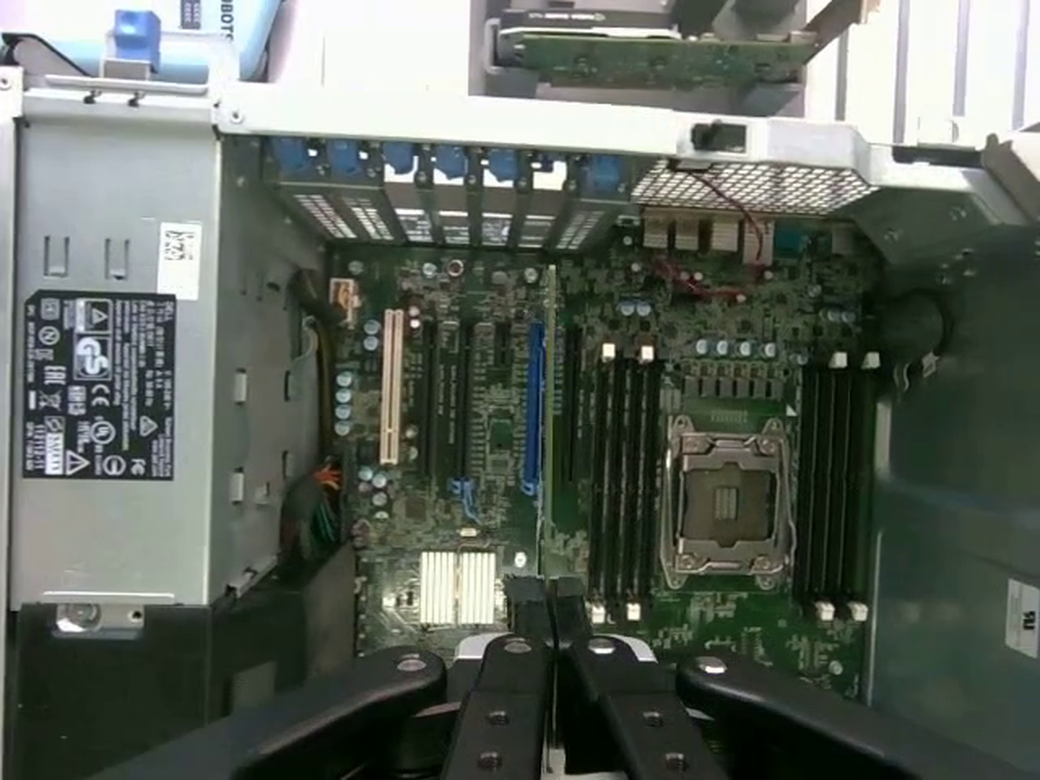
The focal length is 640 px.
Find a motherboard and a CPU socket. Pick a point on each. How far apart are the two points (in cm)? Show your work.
Motherboard: at (634, 415), depth ≈ 37.4 cm
CPU socket: at (727, 507), depth ≈ 37.8 cm
Difference in the image plane ≈ 7.8 cm
Depth difference = 37.8 − 37.4 = 0.4 cm
Distance = √(difference in the image plane² + depth difference²) = √(7.8² + 0.4²) = 7.8 cm
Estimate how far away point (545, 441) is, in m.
0.368
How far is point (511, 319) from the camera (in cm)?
37.1
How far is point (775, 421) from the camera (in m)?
0.380
